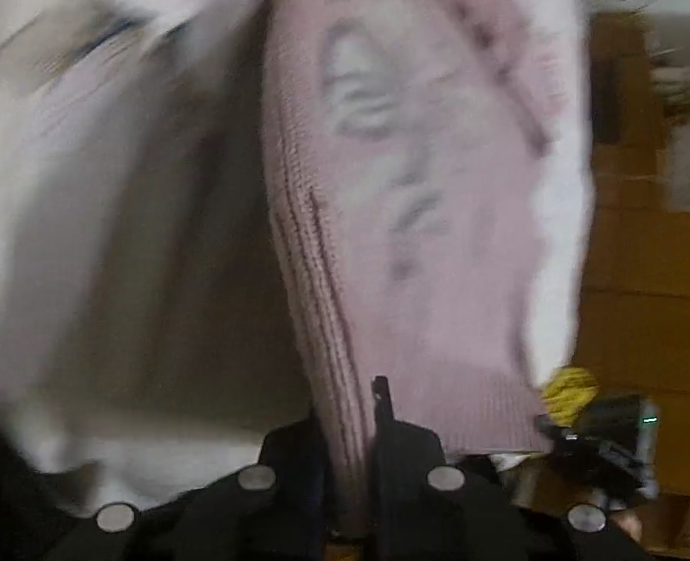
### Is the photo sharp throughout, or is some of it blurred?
Much of it is blurred, especially the pale fabric on the left.

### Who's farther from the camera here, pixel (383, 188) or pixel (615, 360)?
pixel (615, 360)

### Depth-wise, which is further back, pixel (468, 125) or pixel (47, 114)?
pixel (468, 125)

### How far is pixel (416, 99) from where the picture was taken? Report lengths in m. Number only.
0.26

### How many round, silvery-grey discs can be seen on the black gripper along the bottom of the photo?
There are four round, silvery-grey discs.

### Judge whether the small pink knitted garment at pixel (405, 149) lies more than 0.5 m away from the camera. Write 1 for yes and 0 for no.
0

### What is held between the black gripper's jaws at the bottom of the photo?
The ribbed edge of a pink knitted garment

